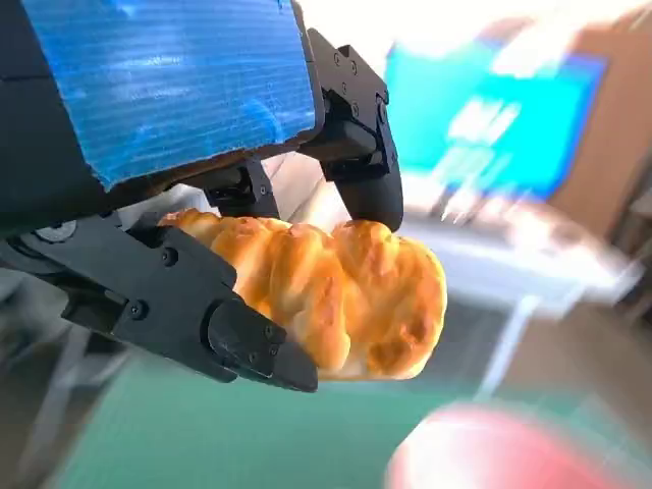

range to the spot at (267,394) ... 0.44 m
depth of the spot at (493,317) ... 0.86 m
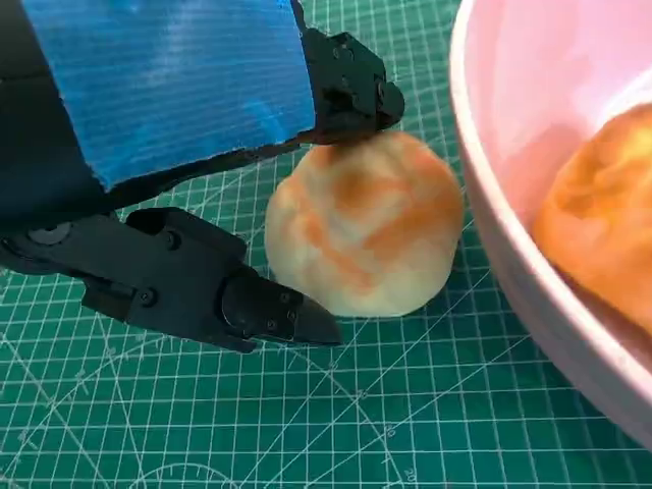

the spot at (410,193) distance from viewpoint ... 0.14 m
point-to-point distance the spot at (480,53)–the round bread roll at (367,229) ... 0.06 m
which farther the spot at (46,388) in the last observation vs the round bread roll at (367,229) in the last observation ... the spot at (46,388) in the last observation
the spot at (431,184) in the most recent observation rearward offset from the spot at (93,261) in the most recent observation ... 0.07 m
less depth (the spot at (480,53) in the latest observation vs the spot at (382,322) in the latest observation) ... the spot at (480,53) in the latest observation
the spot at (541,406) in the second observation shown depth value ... 0.14 m
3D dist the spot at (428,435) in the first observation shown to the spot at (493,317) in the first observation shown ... 0.62 m
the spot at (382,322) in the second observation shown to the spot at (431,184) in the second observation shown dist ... 0.06 m
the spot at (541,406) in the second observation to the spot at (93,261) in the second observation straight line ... 0.15 m
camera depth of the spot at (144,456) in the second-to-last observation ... 0.34 m
